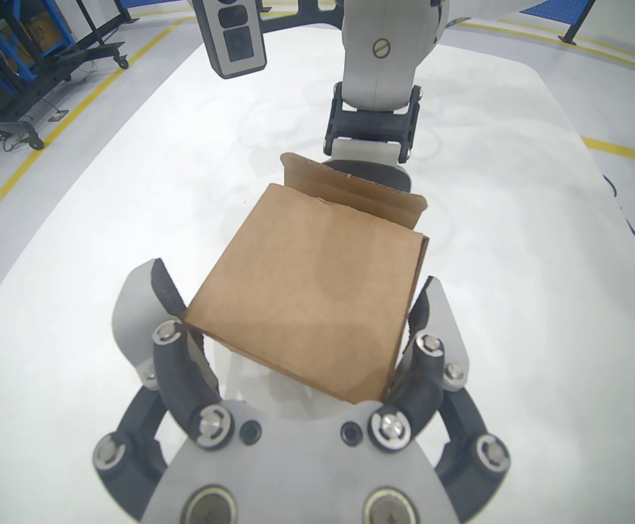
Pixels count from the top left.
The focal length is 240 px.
which nearer pixel x=398, y=209 vs the carton at x=312, y=292: The carton at x=312, y=292
pixel x=168, y=13 range from camera: 2274 mm
pixel x=460, y=47 observed depth: 1682 mm
pixel x=398, y=209 to the carton at x=312, y=292 dist: 63 mm
pixel x=168, y=13 to pixel x=158, y=240 dist: 3627 mm
pixel x=327, y=74 or pixel x=305, y=218 in front: Pixel x=305, y=218
